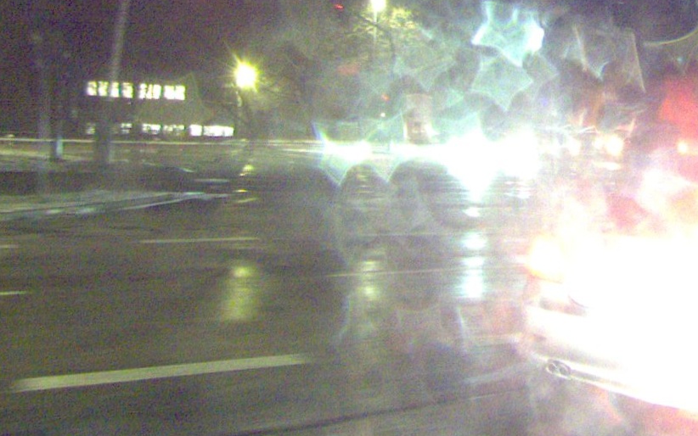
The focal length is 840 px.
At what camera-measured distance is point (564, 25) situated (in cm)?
6024

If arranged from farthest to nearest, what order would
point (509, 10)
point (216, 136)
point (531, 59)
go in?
point (531, 59), point (509, 10), point (216, 136)

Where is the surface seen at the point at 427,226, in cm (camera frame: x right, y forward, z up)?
(125, 1321, -14)

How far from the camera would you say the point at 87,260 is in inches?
386

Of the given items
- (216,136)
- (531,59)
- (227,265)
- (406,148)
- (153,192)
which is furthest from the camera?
(531,59)

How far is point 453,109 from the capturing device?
203ft

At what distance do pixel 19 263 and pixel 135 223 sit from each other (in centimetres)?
348

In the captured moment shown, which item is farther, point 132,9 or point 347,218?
point 132,9

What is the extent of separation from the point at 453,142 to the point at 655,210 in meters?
39.4

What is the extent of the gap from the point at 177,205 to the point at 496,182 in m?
10.1

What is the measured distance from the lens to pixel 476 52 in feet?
181

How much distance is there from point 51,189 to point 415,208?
6671 millimetres

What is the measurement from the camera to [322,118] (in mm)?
56570

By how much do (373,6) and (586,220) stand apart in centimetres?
4723

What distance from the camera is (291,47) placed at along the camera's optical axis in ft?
174

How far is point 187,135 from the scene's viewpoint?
45.9 meters

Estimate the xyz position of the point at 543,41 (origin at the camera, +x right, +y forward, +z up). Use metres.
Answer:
(13.74, 57.37, 12.03)

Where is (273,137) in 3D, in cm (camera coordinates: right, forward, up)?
(-400, 4710, 428)

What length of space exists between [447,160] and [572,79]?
20.7 metres

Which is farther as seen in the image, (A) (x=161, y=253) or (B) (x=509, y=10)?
(B) (x=509, y=10)

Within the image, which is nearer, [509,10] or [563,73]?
[509,10]

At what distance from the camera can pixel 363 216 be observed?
14.6 m

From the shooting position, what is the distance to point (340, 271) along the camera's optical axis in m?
9.33
